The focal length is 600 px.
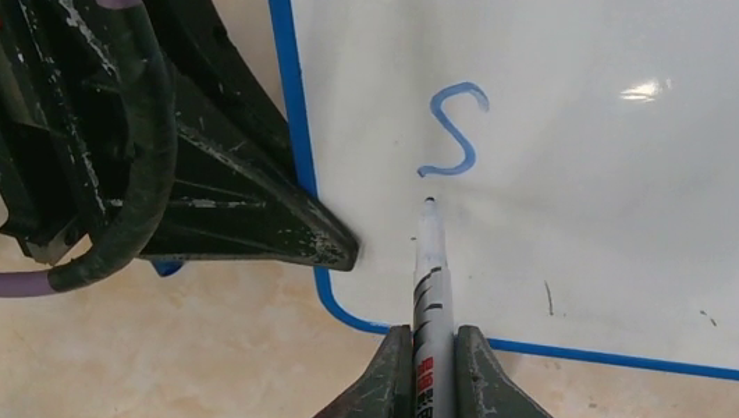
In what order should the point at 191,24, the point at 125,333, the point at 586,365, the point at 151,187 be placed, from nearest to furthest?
the point at 151,187 → the point at 191,24 → the point at 586,365 → the point at 125,333

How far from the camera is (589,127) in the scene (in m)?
0.166

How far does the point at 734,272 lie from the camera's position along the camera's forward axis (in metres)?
0.183

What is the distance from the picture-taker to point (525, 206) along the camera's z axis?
188mm

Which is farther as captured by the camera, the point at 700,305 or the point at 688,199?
the point at 700,305

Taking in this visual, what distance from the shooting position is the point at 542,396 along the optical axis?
244 millimetres

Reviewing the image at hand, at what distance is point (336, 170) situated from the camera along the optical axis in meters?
0.197

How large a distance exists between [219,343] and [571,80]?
19.2 cm

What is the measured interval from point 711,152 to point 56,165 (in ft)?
0.639

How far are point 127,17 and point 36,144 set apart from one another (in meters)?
0.098

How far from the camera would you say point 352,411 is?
8.9 cm

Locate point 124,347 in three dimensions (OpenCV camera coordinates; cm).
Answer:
(-10.9, 6.3, 28.2)

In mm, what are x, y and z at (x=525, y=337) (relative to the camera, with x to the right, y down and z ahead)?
(60, 50, 225)

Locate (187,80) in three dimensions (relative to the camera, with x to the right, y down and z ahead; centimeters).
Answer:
(-5.2, -3.7, 18.6)

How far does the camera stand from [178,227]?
21.1 centimetres

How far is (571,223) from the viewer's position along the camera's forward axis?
0.615 feet

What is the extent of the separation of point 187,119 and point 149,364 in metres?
0.142

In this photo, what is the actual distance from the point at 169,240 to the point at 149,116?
0.099 m

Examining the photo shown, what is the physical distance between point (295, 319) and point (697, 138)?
0.589ft

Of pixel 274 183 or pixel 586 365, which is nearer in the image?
pixel 274 183

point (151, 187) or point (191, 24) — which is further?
point (191, 24)

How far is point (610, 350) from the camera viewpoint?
8.59 inches

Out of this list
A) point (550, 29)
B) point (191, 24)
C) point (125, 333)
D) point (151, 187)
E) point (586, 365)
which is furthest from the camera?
point (125, 333)
